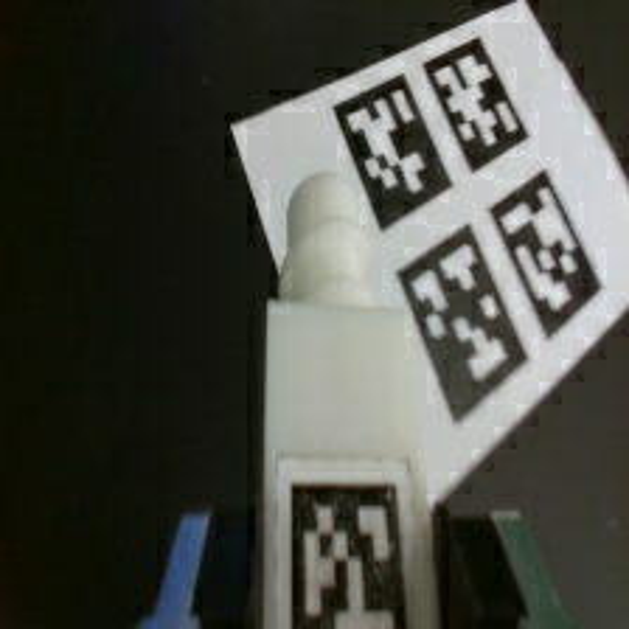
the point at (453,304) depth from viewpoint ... 0.205m
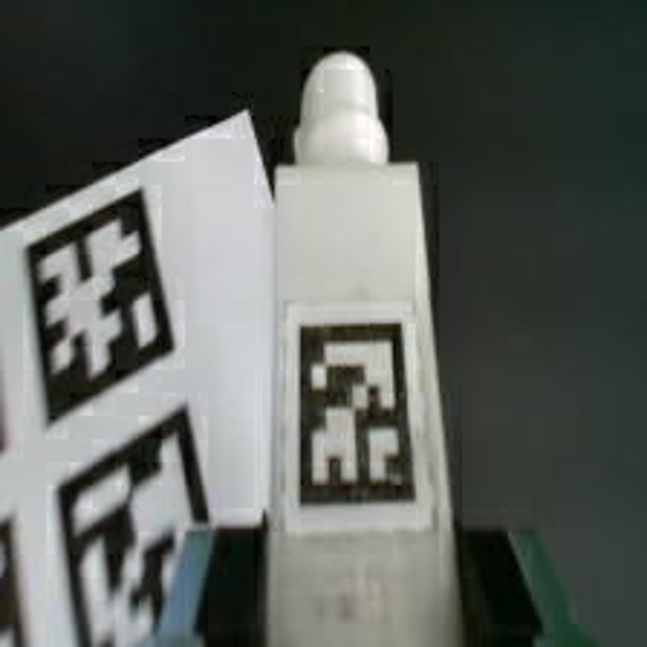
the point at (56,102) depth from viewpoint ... 0.197m
